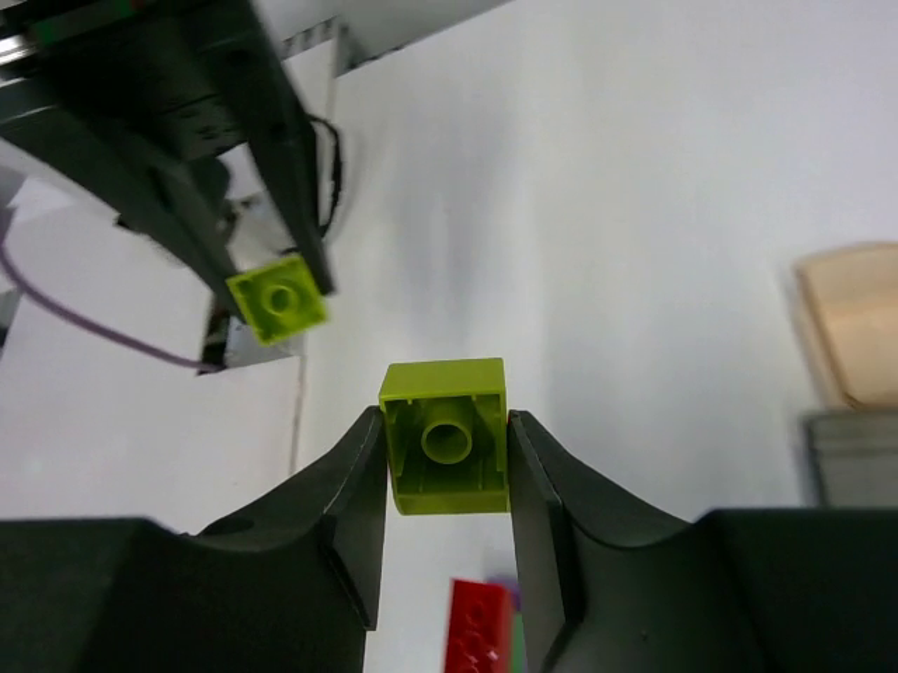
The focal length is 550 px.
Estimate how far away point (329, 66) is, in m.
0.629
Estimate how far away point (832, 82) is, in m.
0.377
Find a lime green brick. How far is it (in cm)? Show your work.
Location: (444, 407)
Edges: (441, 362), (447, 512)
Size in pixels = sqrt((447 - 441)**2 + (512 - 362)**2) = 150 px
Actual size ~ 4.0 cm
Depth = focal length * actual size / size in pixels = 550 * 4.0 / 150 = 14.7 cm
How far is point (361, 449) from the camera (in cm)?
11.1
